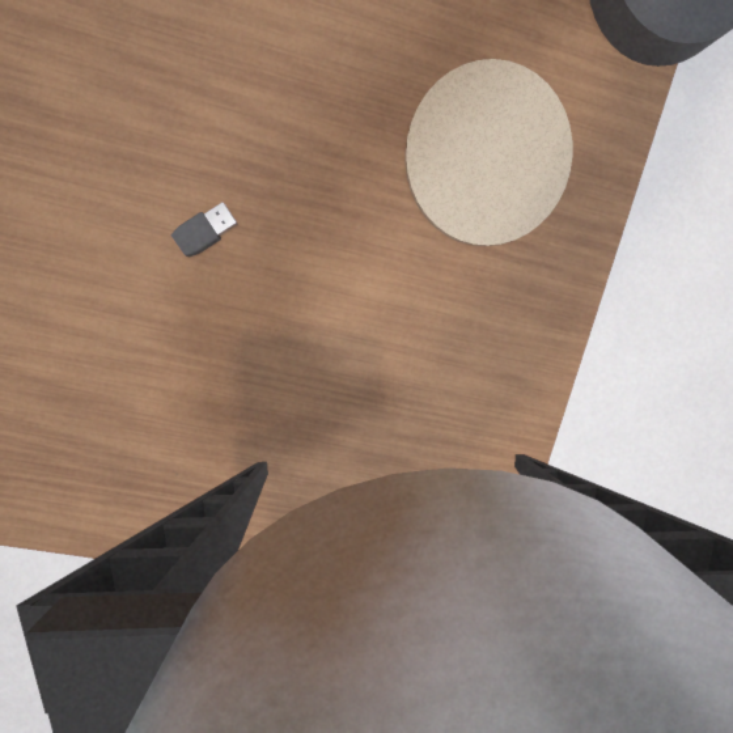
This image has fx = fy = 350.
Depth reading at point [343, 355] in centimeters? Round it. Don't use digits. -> twenty-one centimetres
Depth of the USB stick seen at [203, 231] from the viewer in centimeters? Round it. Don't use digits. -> eighteen centimetres
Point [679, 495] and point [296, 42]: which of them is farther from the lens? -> point [679, 495]
